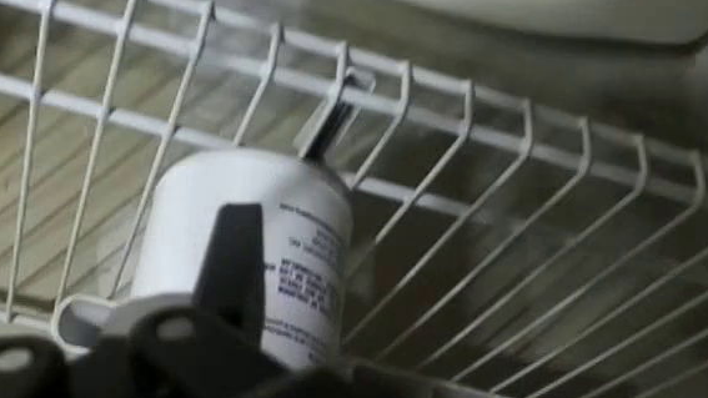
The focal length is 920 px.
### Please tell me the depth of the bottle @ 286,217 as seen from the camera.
0.339 metres

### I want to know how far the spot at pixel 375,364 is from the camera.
0.523 metres

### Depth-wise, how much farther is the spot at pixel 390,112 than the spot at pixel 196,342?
0.214 metres

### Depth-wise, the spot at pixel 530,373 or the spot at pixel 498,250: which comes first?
the spot at pixel 498,250

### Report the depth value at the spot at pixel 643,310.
0.444 metres

